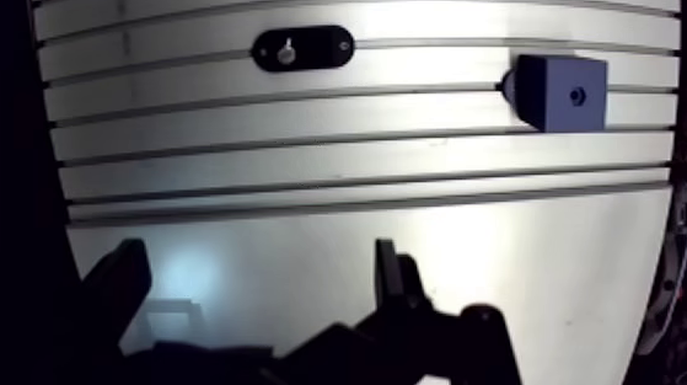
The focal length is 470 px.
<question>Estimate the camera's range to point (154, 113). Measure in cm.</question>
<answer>49.0 centimeters</answer>
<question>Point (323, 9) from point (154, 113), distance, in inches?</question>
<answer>8.6 inches</answer>
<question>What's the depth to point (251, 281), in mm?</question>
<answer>545 millimeters</answer>
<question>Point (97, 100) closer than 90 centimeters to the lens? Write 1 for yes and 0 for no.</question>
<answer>1</answer>
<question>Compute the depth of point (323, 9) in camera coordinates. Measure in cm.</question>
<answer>45.8 centimeters</answer>
